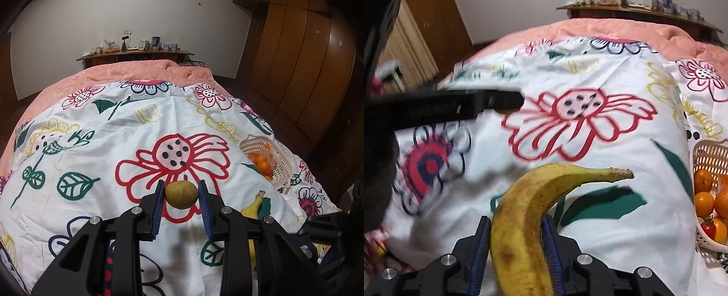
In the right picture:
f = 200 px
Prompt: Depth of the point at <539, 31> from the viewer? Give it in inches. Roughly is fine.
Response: 46 in.

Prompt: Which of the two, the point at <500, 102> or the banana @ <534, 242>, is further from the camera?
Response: The point at <500, 102>.

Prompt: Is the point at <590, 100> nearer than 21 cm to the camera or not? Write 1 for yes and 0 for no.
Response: 0

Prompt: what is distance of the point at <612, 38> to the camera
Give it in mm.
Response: 494 mm.

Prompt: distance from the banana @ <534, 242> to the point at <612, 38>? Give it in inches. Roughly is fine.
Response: 22 in.

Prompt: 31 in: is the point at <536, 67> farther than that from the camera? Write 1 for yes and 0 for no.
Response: 0

